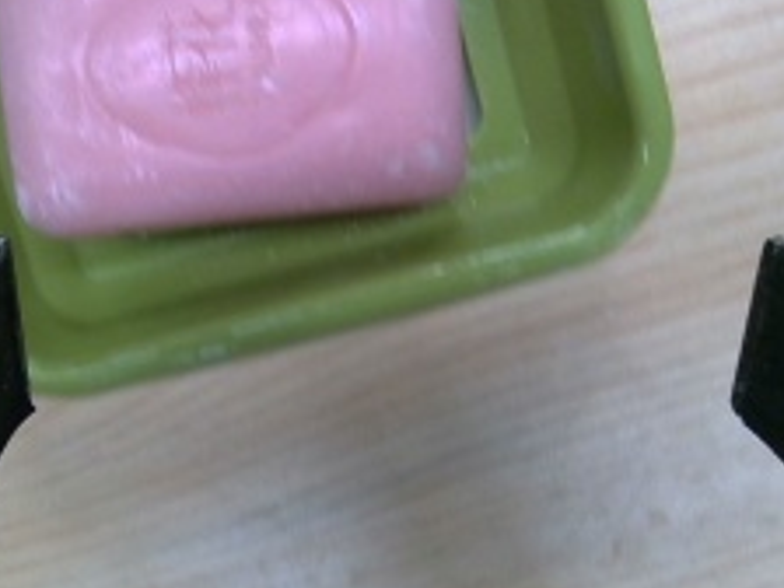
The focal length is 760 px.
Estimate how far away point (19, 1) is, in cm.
12.4
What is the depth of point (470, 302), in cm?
16.4
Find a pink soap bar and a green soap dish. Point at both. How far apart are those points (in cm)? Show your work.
Pink soap bar: at (229, 47), depth ≈ 12.1 cm
Green soap dish: at (614, 169), depth ≈ 13.0 cm
Difference across the image ≈ 6.8 cm
Depth difference = 13.0 - 12.1 = 0.9 cm
Straight-line distance = √(difference across the image² + depth difference²) = √(6.8² + 0.9²) = 6.9 cm
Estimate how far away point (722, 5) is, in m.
0.154
